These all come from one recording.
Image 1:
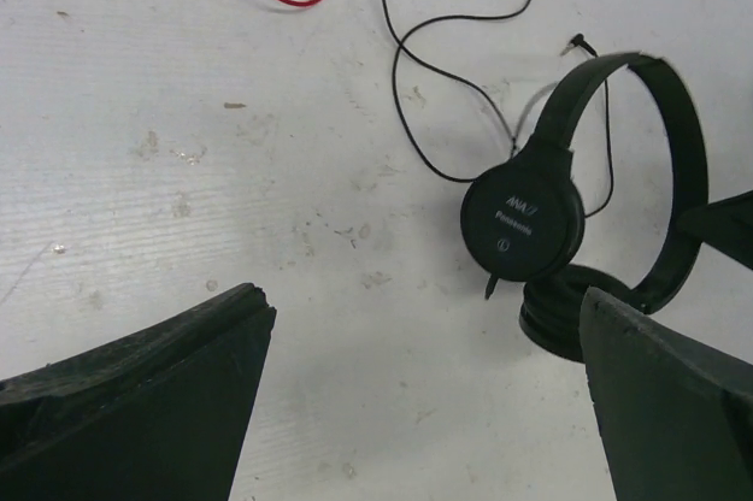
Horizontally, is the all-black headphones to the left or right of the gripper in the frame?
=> right
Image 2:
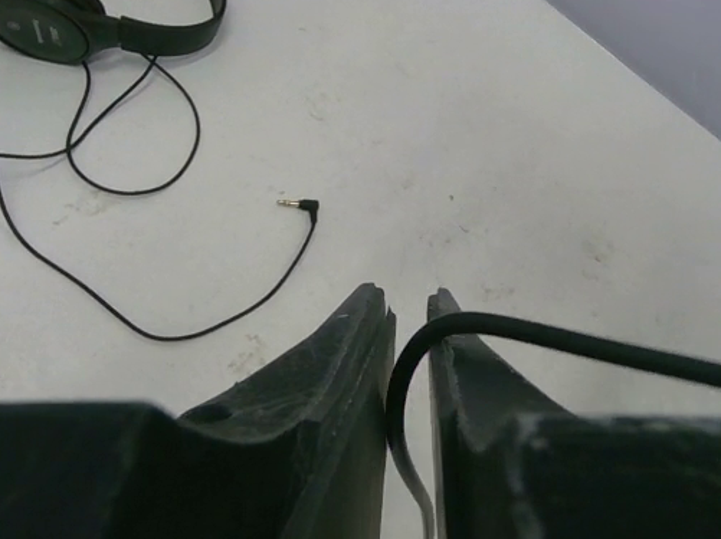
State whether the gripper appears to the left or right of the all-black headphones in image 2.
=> right
